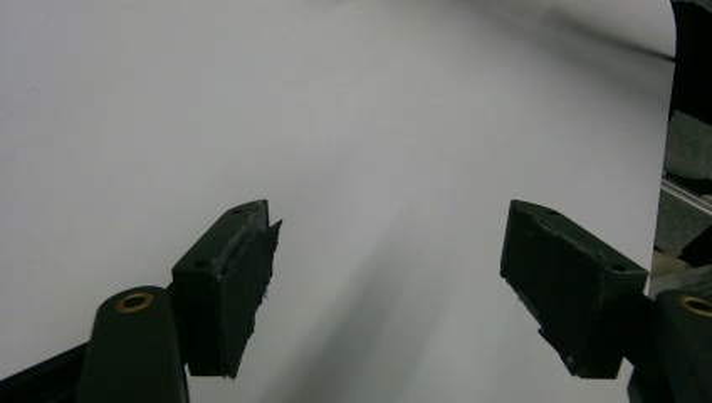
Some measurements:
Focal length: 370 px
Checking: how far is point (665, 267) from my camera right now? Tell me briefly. Looks like 30.9 cm.
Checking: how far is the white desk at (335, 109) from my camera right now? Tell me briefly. Looks like 23.5 cm.
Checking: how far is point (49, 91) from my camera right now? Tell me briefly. Looks like 20.7 cm.
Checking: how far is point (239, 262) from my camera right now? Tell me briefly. Looks like 7.6 cm.
